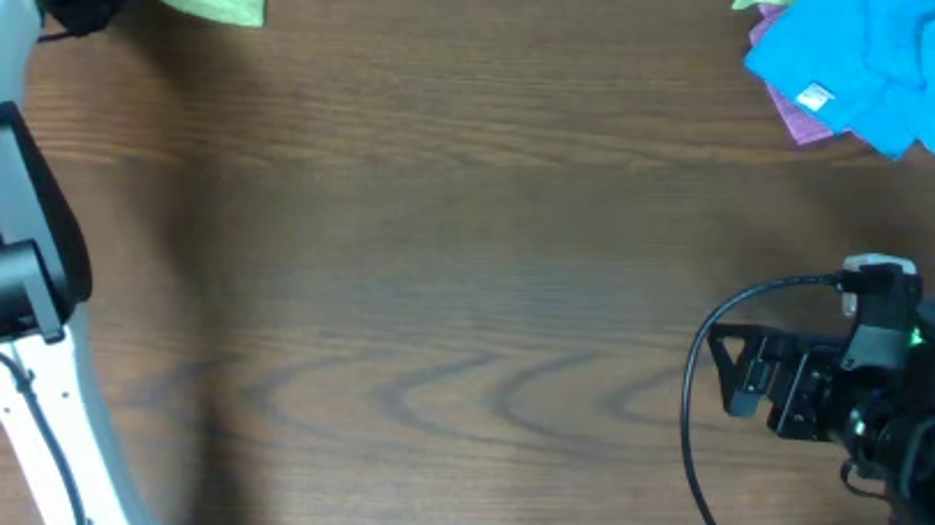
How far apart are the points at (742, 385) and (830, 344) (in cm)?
6.5
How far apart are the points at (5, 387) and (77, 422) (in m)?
0.05
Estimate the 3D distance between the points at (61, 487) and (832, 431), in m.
0.49
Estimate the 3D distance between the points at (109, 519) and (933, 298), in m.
0.52
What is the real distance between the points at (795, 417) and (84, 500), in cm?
45.6
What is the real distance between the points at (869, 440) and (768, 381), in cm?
7.7
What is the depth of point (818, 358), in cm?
68.5
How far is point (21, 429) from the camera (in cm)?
62.3
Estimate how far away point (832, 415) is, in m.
0.68
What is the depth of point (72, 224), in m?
0.64
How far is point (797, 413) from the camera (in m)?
0.69
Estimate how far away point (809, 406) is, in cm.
69.6
